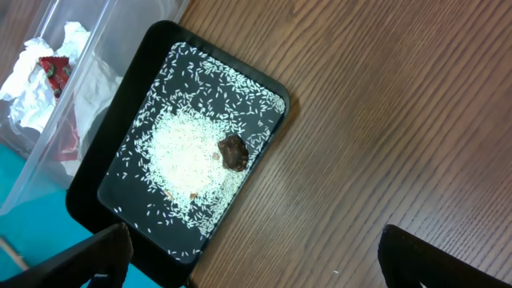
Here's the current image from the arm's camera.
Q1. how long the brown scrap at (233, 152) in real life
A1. 0.046 metres

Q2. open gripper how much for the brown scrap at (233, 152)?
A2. 0.031 metres

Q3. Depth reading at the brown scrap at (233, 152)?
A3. 0.303 metres

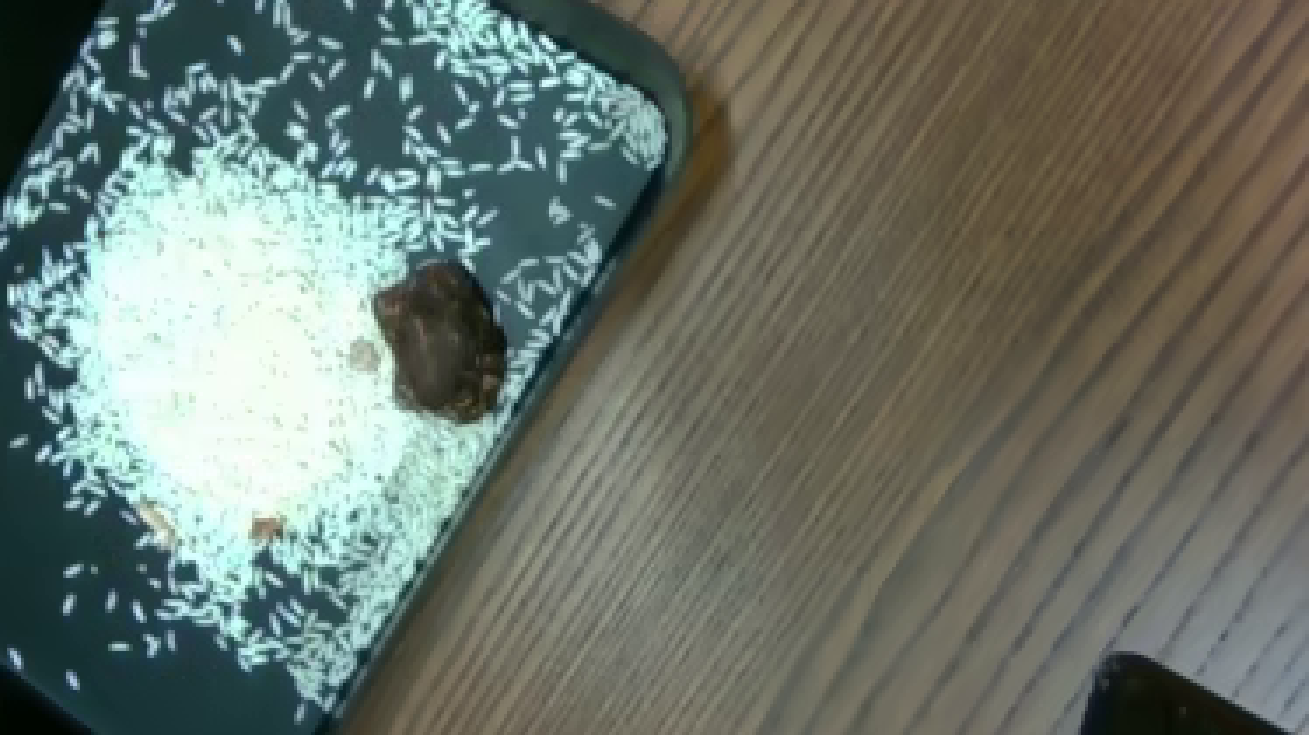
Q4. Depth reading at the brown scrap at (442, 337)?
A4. 0.303 metres

